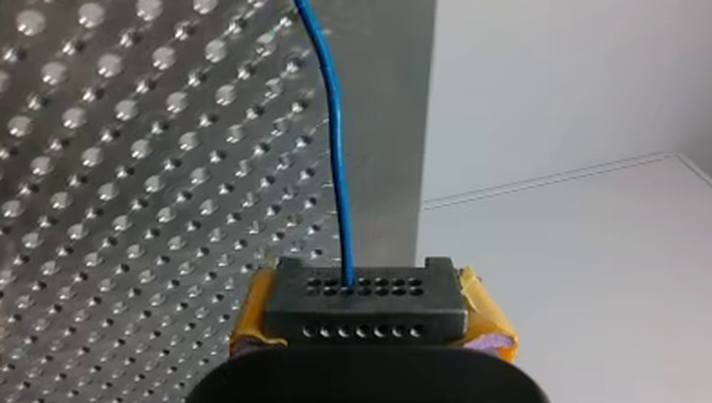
Prompt: From the camera, how far is point column 131, row 149?
Response: 23.5 cm

Prompt: What depth does the camera see point column 376, row 18 at?
Response: 22.6 cm

Prompt: Report the point-to-point distance between point column 131, row 149 and point column 441, row 279.
Response: 16.9 cm

Prompt: Not the pixel distance, the real one: how far is point column 519, row 165 from point column 322, row 311?
Response: 127.6 cm

Prompt: How far off is point column 322, row 311 from whoever took this picture?
Response: 10.6 cm

